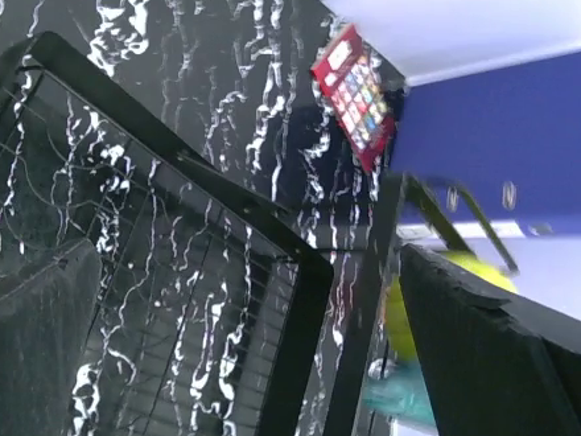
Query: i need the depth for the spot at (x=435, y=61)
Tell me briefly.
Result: 89.0 cm, roughly.
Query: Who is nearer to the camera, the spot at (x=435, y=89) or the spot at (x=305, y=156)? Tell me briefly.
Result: The spot at (x=305, y=156), it seems.
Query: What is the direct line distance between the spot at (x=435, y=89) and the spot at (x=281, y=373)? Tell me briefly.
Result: That's roughly 57.6 cm.
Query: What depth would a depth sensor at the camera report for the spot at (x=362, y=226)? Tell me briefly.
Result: That's 80.0 cm.
